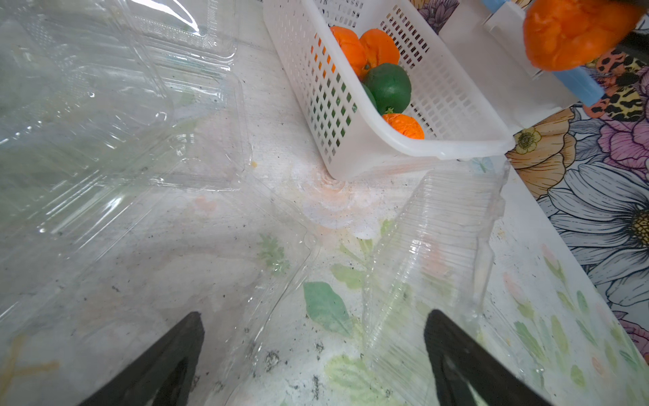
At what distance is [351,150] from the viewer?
0.203 m

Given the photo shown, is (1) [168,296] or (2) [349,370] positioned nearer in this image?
(1) [168,296]

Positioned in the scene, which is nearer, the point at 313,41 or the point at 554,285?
the point at 313,41

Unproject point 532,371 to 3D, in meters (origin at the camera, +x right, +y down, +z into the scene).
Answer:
(0.241, 0.184, 0.255)

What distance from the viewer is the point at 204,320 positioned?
0.143m

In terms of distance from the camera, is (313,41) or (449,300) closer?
(313,41)

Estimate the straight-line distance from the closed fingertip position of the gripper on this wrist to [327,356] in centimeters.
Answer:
9.1

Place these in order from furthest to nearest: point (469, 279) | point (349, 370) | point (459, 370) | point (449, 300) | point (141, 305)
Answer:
point (469, 279)
point (449, 300)
point (349, 370)
point (141, 305)
point (459, 370)

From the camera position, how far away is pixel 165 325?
5.27 inches

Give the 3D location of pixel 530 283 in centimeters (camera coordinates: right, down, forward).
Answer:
(31.6, 12.1, 33.8)

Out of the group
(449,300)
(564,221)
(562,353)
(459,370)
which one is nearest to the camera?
(459,370)

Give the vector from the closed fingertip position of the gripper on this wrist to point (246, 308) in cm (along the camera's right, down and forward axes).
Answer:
(-4.9, 2.1, 6.1)

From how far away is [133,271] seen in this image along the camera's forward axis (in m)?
0.138

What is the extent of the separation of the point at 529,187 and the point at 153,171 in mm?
780

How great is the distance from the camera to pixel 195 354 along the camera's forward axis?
0.297ft

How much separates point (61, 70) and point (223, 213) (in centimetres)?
15.9

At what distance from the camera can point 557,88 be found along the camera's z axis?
30.4 cm

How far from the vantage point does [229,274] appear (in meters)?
0.161

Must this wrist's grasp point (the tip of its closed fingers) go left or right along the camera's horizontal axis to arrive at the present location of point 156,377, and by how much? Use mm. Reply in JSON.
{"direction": "left", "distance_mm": 49}

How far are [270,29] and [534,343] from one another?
0.505m

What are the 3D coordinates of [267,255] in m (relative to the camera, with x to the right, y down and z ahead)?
(-0.039, 0.043, 0.179)

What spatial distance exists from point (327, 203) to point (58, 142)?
20.2 cm

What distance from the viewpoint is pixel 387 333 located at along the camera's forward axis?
19.4cm

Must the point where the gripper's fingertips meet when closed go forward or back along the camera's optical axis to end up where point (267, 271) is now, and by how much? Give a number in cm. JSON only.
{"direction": "forward", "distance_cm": 7.8}

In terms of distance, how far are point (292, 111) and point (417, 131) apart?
0.488 ft

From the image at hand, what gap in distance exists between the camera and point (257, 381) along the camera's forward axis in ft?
0.462

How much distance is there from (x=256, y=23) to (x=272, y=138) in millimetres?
199
